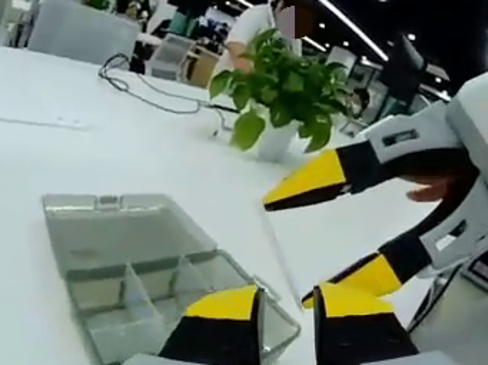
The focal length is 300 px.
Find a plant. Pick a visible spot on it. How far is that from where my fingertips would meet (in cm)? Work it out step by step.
Where the fingertips would meet: pixel (294, 294), depth: about 11.6 cm
Plant: pixel (286, 89), depth: about 68.5 cm
Ahead = object depth - fingertip depth = 68.5 - 11.6 = 56.9 cm
Right of the fingertips: about -0.2 cm
Down from the fingertips: about -20.6 cm
Total distance = sqrt(ahead^2 + right^2 + down^2) = sqrt(56.9^2 + (-0.2)^2 + (-20.6)^2) = 60.5 cm
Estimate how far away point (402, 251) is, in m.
0.139
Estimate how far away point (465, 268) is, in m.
2.555
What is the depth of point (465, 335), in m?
0.230
